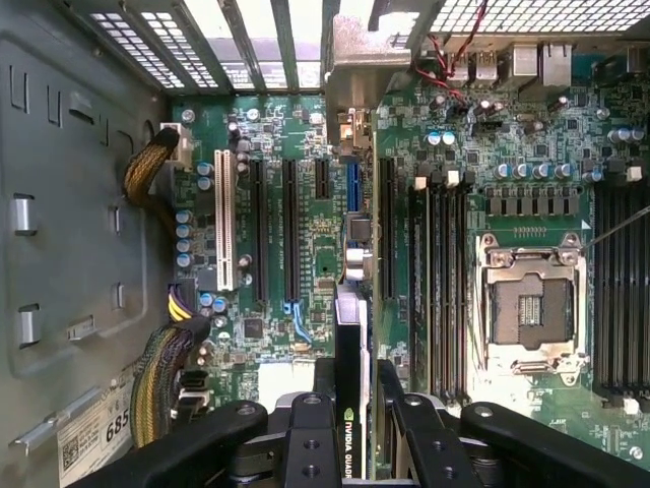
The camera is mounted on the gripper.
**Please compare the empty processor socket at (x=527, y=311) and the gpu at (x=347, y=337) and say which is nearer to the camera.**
The gpu.

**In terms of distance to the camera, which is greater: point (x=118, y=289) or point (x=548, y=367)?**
Point (x=548, y=367).

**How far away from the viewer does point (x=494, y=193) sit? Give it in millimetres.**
259 mm.

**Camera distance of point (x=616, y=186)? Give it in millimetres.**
253 mm.

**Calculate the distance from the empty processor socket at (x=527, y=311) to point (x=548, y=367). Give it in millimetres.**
39 mm.

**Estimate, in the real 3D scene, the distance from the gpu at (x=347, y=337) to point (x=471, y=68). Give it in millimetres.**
190 mm.

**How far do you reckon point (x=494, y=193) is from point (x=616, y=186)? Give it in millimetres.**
77 mm.

